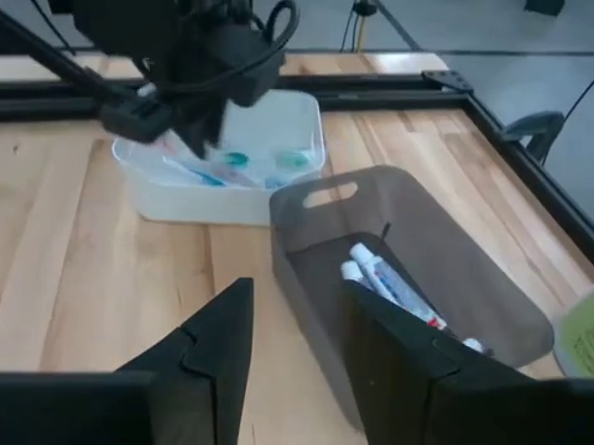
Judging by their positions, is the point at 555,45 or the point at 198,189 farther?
the point at 555,45

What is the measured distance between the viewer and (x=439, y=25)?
319.4 centimetres

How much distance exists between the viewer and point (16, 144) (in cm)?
46.1

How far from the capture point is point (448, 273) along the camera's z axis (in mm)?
350

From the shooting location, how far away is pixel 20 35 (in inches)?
16.59

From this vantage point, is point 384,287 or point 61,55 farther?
point 61,55

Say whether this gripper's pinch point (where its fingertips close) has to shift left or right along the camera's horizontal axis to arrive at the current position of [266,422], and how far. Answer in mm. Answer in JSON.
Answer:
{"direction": "left", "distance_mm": 24}

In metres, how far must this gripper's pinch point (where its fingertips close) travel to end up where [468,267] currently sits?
0.255

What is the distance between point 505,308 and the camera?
299 millimetres

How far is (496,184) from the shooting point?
0.512 m

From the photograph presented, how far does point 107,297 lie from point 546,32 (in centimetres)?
392.7

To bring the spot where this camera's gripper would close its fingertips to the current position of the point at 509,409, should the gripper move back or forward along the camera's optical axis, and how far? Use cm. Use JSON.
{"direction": "back", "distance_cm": 6.4}

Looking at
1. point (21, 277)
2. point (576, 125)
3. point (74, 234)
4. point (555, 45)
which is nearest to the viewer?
point (21, 277)

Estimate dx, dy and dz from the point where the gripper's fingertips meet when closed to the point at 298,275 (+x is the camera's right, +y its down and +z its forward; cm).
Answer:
(-0.1, 3.0, 26.9)

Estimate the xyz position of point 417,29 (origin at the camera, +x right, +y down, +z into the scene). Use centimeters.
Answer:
(90.1, -145.7, 309.9)

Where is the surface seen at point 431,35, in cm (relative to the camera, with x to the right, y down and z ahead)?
(98.5, -138.4, 304.7)

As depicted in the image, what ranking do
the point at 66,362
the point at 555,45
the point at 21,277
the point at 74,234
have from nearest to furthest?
the point at 66,362 < the point at 21,277 < the point at 74,234 < the point at 555,45

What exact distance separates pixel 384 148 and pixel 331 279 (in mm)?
233

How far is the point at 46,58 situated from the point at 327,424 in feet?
1.597

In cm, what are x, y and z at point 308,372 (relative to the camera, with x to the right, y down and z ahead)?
(0.9, 11.9, 31.9)

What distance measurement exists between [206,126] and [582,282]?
396 mm

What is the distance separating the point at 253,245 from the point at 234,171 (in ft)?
0.341

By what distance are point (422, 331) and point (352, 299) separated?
0.071 feet

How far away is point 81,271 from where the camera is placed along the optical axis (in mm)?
354

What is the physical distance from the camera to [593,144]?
7.501ft

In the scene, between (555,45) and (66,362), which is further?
(555,45)

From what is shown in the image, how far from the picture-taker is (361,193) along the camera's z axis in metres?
0.389
